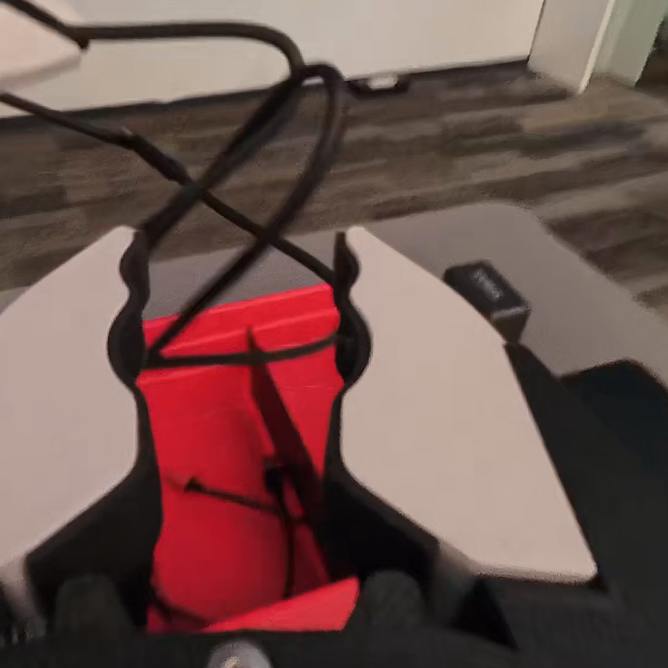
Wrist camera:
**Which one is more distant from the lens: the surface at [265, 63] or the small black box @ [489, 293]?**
The more distant is the surface at [265, 63].

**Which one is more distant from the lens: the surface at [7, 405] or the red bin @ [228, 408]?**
The more distant is the red bin @ [228, 408].

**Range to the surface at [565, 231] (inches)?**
Estimated at 82.9 in.

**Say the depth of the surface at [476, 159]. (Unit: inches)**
97.3 in or so.

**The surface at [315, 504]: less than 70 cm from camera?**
yes

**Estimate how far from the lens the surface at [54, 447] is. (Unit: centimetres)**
It's about 7.4 cm away.

